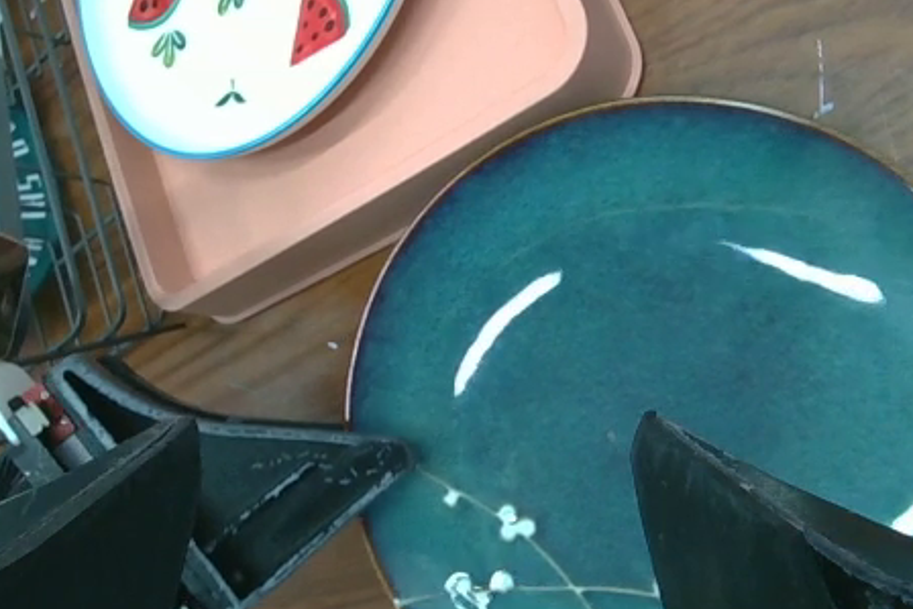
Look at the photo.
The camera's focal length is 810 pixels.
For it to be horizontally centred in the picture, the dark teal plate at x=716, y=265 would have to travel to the left.
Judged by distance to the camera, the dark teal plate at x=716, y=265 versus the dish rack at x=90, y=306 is closer.
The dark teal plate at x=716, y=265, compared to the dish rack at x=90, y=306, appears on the right side in the image.
